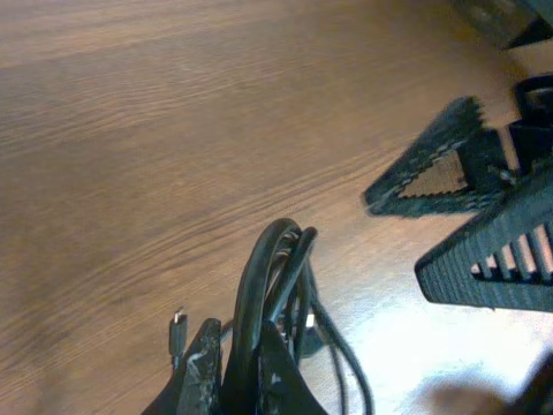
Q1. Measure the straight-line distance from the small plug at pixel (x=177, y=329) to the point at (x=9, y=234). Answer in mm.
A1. 165 millimeters

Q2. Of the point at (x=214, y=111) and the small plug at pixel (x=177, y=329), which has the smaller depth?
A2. the small plug at pixel (x=177, y=329)

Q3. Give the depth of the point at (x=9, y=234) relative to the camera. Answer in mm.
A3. 299 millimeters

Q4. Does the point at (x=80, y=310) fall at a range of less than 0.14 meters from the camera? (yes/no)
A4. no

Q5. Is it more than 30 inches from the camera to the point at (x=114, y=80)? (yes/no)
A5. no

